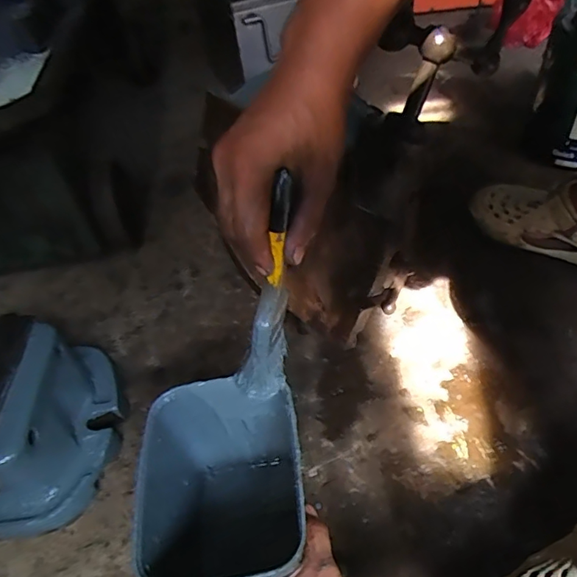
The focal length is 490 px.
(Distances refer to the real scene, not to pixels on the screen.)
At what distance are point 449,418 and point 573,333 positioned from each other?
21.3cm

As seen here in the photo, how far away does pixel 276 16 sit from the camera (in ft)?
3.22

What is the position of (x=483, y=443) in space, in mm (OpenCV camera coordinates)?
(214, 170, 505)

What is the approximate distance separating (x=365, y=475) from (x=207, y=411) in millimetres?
189

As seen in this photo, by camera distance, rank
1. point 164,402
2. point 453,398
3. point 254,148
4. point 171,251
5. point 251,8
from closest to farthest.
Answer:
point 254,148, point 164,402, point 453,398, point 171,251, point 251,8

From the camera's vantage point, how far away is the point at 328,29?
30.1cm

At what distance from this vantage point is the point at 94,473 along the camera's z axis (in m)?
0.52

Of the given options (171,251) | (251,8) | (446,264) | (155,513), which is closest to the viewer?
(155,513)

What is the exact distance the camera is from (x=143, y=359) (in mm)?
659

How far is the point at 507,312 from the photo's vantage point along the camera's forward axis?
2.092ft

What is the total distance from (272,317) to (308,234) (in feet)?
0.24

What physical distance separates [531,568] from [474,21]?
47.80 inches

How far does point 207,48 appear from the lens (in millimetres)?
1527

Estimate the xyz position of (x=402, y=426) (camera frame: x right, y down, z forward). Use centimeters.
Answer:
(13.0, 15.7, 53.2)

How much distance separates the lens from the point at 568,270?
2.197 feet

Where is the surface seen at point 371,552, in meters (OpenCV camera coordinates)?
(0.080, 0.252, 0.443)

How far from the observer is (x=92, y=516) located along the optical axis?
1.703 ft

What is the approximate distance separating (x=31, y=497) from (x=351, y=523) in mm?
319

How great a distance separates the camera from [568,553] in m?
0.37

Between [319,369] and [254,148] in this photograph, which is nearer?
[254,148]

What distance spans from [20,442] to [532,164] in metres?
0.87

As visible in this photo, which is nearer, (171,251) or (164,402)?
(164,402)

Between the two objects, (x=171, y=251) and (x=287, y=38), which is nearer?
(x=287, y=38)
